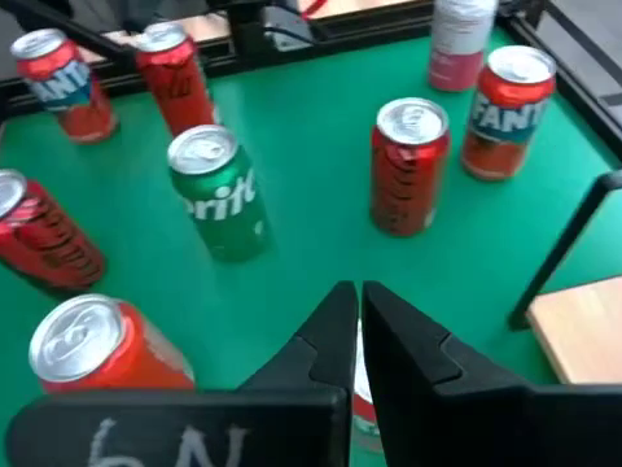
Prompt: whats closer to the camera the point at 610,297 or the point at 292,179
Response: The point at 610,297.

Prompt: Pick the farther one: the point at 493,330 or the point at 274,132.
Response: The point at 274,132.

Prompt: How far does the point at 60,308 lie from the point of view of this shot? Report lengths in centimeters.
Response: 26.7 centimetres.

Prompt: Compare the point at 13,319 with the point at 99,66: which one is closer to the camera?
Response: The point at 13,319.

